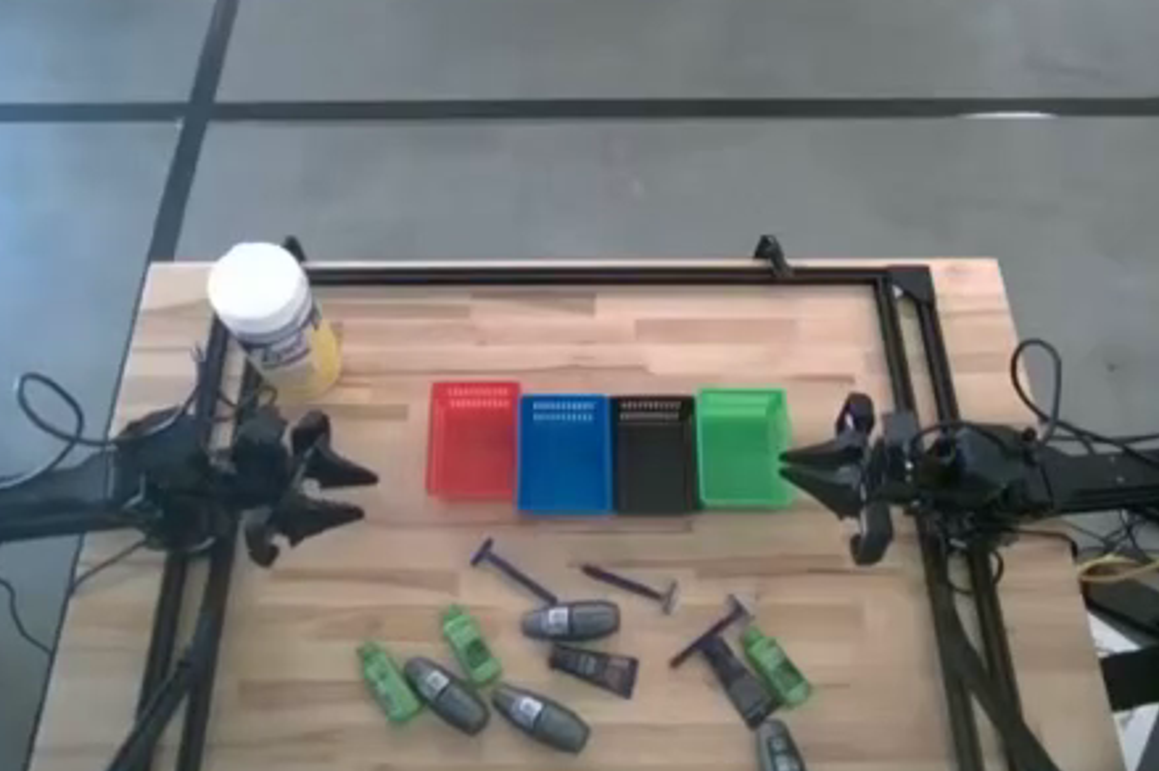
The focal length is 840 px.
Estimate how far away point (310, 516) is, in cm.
84.4
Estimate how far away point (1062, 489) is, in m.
0.842
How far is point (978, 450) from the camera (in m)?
0.776
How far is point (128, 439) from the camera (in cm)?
78.8
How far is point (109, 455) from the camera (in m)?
0.860
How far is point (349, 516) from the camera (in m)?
0.847
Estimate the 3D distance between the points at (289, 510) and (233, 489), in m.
0.076
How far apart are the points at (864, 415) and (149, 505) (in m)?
0.739
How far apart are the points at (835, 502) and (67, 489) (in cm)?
78.5
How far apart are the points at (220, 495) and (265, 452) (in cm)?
8.1
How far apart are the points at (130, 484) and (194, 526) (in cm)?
10.5
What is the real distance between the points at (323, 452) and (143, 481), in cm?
17.3
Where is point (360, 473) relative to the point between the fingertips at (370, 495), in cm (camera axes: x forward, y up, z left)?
1.7, 2.0, 1.5
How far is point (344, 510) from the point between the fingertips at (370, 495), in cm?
3.7
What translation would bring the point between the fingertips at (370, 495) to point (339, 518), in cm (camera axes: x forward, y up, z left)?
-2.4, -2.1, 2.7
